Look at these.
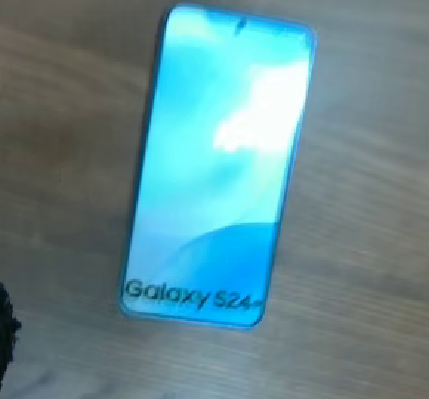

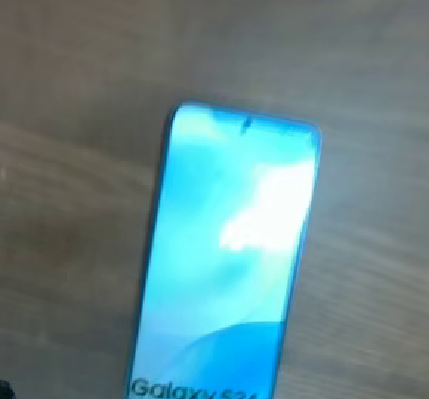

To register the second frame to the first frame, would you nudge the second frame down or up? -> Up
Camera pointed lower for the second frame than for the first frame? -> No
